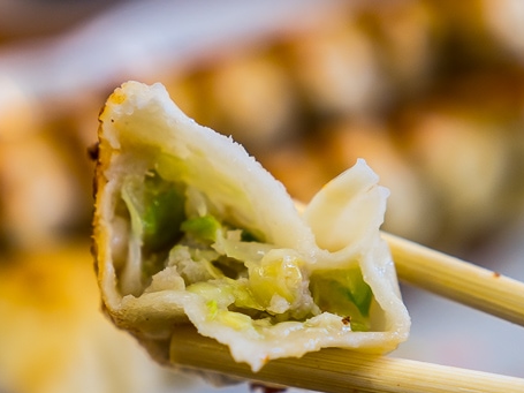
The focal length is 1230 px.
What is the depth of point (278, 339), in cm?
13.2
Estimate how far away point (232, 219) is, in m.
0.147
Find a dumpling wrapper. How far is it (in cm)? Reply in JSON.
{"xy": [234, 243], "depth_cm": 14.5}
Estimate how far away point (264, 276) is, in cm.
13.9
